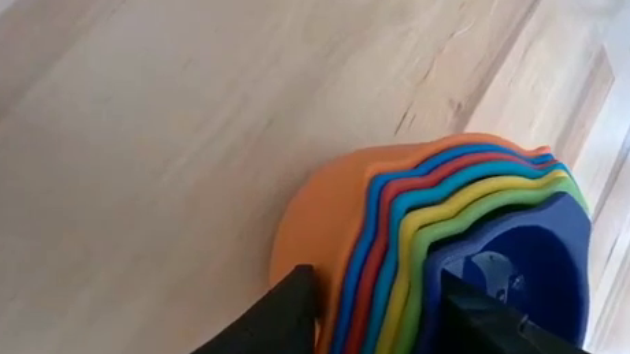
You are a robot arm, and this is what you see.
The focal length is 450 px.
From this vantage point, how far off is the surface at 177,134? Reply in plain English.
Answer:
0.124 m.
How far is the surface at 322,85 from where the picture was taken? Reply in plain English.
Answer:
I'd say 0.151 m.
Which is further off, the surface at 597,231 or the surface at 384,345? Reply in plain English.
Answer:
The surface at 597,231, it's more distant.
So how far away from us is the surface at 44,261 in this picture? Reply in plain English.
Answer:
The depth is 0.108 m.
